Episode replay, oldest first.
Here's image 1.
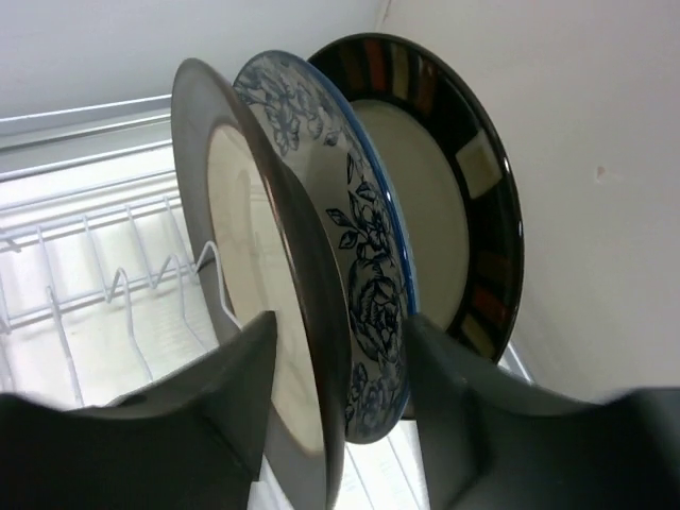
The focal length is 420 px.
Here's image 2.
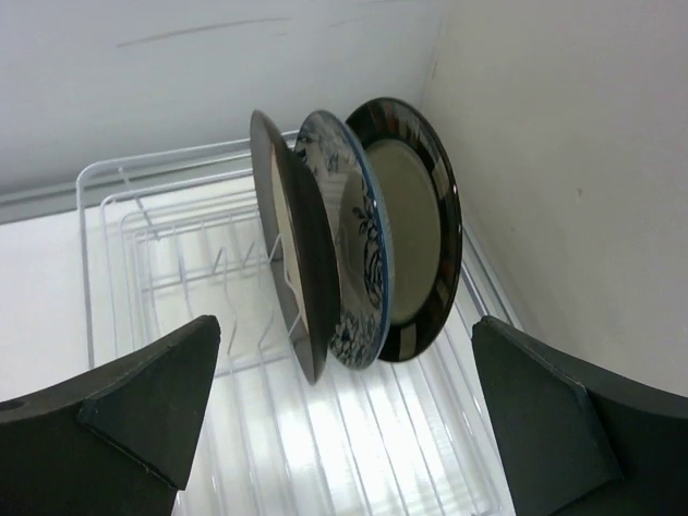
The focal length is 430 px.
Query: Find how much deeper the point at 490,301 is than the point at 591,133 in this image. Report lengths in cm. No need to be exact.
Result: approx. 14 cm
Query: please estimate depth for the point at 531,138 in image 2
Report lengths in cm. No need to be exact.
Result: approx. 43 cm
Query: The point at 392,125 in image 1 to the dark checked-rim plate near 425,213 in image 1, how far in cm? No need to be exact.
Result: approx. 5 cm
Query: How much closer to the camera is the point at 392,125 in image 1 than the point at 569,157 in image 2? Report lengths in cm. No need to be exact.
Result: 16 cm
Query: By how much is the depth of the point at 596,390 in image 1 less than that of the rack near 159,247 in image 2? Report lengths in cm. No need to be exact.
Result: 12 cm
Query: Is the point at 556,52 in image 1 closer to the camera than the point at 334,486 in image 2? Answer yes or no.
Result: yes
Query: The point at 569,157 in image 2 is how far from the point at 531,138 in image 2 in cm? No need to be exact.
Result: approx. 5 cm
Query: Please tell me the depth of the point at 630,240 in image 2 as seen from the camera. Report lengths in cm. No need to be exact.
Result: approx. 35 cm
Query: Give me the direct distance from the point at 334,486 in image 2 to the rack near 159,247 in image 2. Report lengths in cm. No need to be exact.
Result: approx. 31 cm
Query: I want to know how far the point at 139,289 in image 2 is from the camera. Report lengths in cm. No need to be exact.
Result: approx. 46 cm
